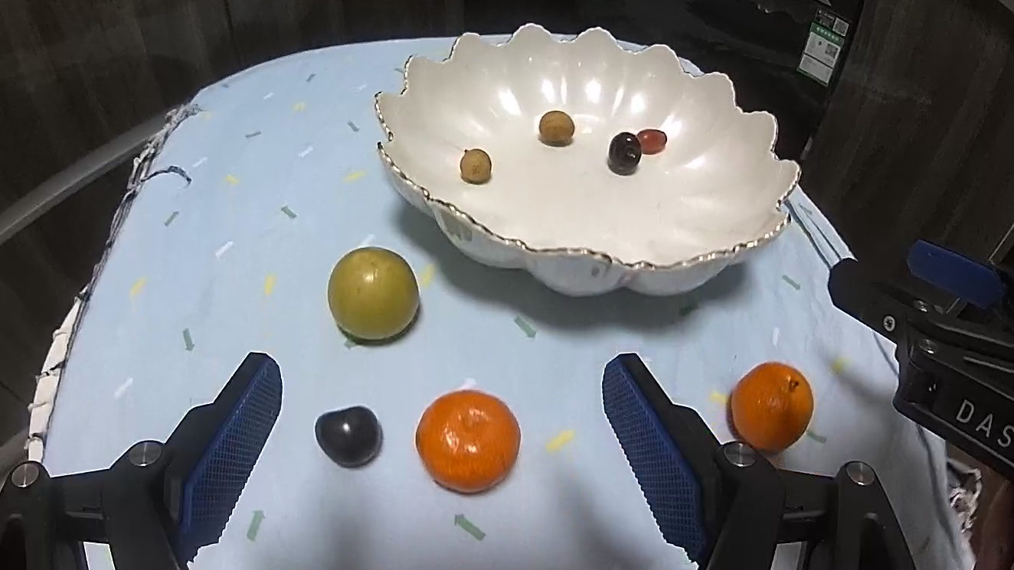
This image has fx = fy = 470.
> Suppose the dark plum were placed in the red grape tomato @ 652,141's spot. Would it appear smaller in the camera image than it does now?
Yes.
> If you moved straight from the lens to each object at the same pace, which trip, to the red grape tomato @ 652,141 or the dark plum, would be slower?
The red grape tomato.
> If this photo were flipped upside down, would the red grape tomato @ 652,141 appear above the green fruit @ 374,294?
No.
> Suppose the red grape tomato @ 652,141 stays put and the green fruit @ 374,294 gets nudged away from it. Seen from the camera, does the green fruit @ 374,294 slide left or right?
Left.
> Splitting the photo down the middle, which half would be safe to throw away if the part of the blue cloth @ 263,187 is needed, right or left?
Right.
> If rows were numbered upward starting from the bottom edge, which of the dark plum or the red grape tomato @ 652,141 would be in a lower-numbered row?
The dark plum.
